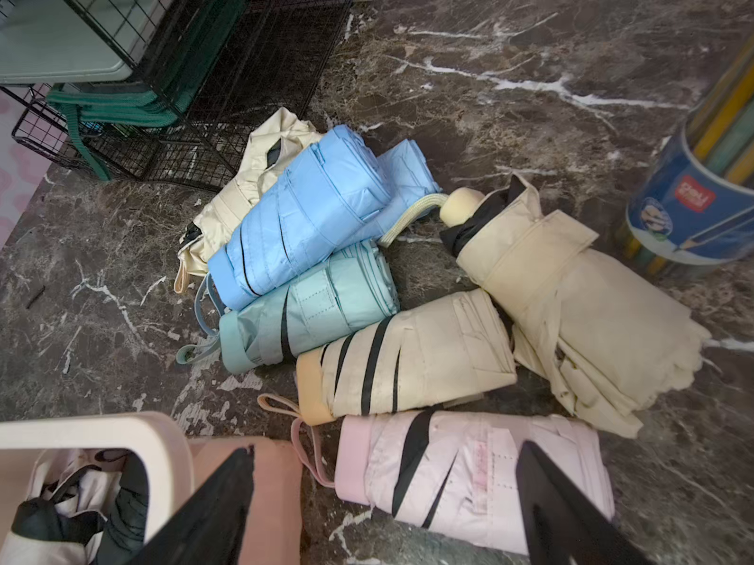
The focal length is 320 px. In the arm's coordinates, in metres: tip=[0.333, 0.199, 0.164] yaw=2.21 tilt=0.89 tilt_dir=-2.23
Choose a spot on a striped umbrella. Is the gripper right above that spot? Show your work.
Striped umbrella: pixel (408, 354)
Going straight down, the gripper lands at: (434, 447)
Offset right in the image ≈ -0.013 m
Offset up in the image ≈ 0.052 m
Image right, in the arm's axes = (cos(yaw), sin(yaw)) = (cos(2.21), sin(2.21)) = (-0.597, 0.803)
Image up, in the arm's axes = (-sin(yaw), cos(yaw)) = (-0.803, -0.597)
Move = offset right × image right + offset up × image up = -0.013 × (-0.597, 0.803) + 0.052 × (-0.803, -0.597) = (-0.034, -0.041) m
Target = tip + move = (0.333, 0.199) + (-0.034, -0.041) = (0.299, 0.158) m
Length of the move = √((-0.034)² + (-0.041)²) = 0.053 m
Lined up (within 0.02 m)? 0.053 ≥ 0.02, so no
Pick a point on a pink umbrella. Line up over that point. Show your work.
Pink umbrella: pixel (483, 472)
Going straight down, the gripper lands at: (434, 447)
Offset right in the image ≈ 0.027 m
Offset up in the image ≈ -0.011 m
Image right, in the arm's axes = (cos(yaw), sin(yaw)) = (cos(2.21), sin(2.21)) = (-0.597, 0.803)
Image up, in the arm's axes = (-sin(yaw), cos(yaw)) = (-0.803, -0.597)
Move = offset right × image right + offset up × image up = 0.027 × (-0.597, 0.803) + (-0.011) × (-0.803, -0.597) = (-0.007, 0.028) m
Target = tip + move = (0.333, 0.199) + (-0.007, 0.028) = (0.326, 0.227) m
Length of the move = √((-0.007)² + 0.028²) = 0.029 m
Lined up before the move (within 0.02 m)? 0.029 ≥ 0.02, so no
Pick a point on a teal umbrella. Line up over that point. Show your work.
Teal umbrella: pixel (310, 304)
Going straight down, the gripper lands at: (434, 447)
Offset right in the image ≈ -0.089 m
Offset up in the image ≈ 0.092 m
Image right, in the arm's axes = (cos(yaw), sin(yaw)) = (cos(2.21), sin(2.21)) = (-0.597, 0.803)
Image up, in the arm's axes = (-sin(yaw), cos(yaw)) = (-0.803, -0.597)
Move = offset right × image right + offset up × image up = -0.089 × (-0.597, 0.803) + 0.092 × (-0.803, -0.597) = (-0.021, -0.126) m
Target = tip + move = (0.333, 0.199) + (-0.021, -0.126) = (0.312, 0.073) m
Length of the move = √((-0.021)² + (-0.126)²) = 0.128 m
Lined up before the move (within 0.02 m)? 0.128 ≥ 0.02, so no
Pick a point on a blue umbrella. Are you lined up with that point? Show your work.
Blue umbrella: pixel (310, 216)
Going straight down, the gripper lands at: (434, 447)
Offset right in the image ≈ -0.075 m
Offset up in the image ≈ 0.143 m
Image right, in the arm's axes = (cos(yaw), sin(yaw)) = (cos(2.21), sin(2.21)) = (-0.597, 0.803)
Image up, in the arm's axes = (-sin(yaw), cos(yaw)) = (-0.803, -0.597)
Move = offset right × image right + offset up × image up = -0.075 × (-0.597, 0.803) + 0.143 × (-0.803, -0.597) = (-0.070, -0.146) m
Target = tip + move = (0.333, 0.199) + (-0.070, -0.146) = (0.263, 0.053) m
Length of the move = √((-0.070)² + (-0.146)²) = 0.162 m
Lined up (within 0.02 m)? 0.162 ≥ 0.02, so no
